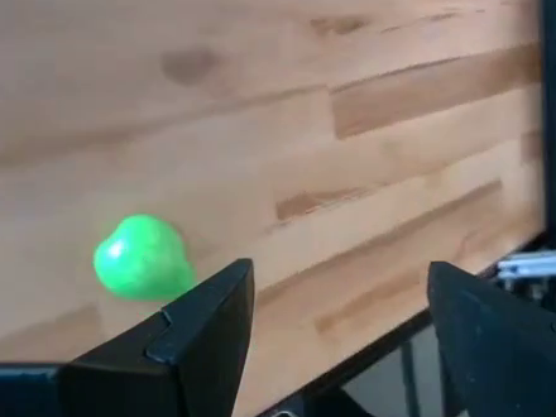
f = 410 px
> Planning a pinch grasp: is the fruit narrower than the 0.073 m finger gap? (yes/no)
Yes
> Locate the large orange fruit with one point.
The camera can't see the large orange fruit from here.
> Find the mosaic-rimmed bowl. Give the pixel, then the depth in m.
I don't see the mosaic-rimmed bowl anywhere in the frame.
